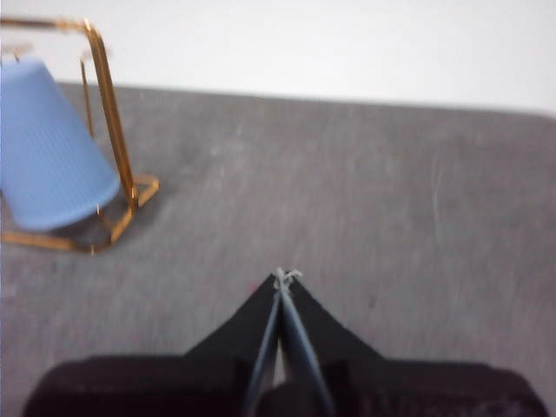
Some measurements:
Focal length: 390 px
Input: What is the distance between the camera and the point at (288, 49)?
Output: 692 mm
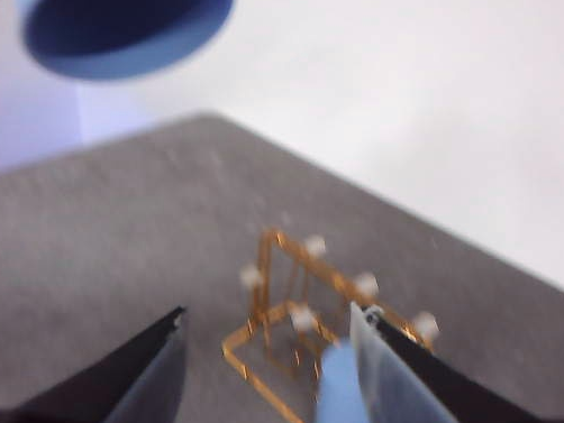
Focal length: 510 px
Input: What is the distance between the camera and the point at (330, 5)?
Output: 876 mm
